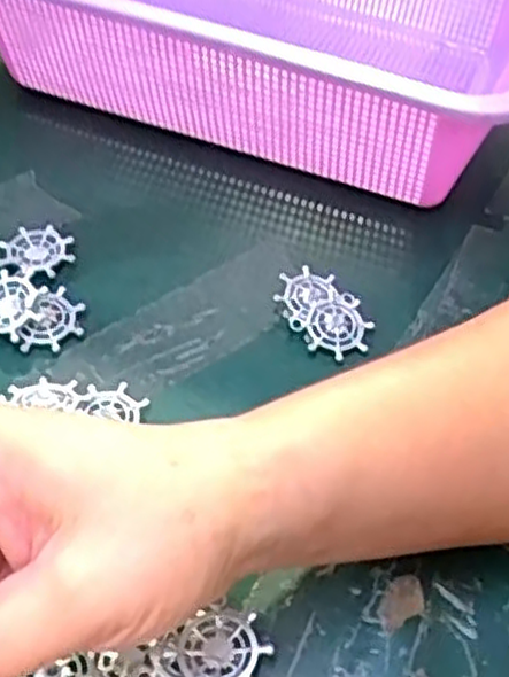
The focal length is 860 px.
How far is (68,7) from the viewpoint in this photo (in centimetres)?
39.5

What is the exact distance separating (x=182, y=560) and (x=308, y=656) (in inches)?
3.64

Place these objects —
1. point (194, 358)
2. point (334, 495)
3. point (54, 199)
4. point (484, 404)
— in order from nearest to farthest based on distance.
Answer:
point (334, 495) → point (484, 404) → point (194, 358) → point (54, 199)

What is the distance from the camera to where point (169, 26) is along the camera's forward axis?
0.379 m

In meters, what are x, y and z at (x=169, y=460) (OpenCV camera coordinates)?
(-0.021, 0.031, 0.216)

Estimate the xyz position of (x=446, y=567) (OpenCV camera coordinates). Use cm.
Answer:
(6.8, 8.1, 29.7)

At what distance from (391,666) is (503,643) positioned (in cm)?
4.1

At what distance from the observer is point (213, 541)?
0.697 feet

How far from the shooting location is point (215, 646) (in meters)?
0.267

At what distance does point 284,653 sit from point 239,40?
248mm

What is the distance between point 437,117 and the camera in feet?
1.156

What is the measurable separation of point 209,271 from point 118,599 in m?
0.218

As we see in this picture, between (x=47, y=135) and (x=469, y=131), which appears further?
(x=47, y=135)

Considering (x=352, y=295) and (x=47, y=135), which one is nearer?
(x=352, y=295)

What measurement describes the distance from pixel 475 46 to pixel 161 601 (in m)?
0.415

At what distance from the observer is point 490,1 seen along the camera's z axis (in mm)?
487

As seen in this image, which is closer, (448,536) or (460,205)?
(448,536)

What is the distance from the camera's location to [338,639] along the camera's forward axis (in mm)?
279

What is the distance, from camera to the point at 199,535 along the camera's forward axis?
210 mm

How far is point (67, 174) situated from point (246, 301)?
0.119 m

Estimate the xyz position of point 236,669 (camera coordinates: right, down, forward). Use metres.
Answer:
(-0.006, 0.103, 0.262)

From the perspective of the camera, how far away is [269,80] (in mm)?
388

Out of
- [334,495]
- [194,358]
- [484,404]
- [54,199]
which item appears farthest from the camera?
[54,199]
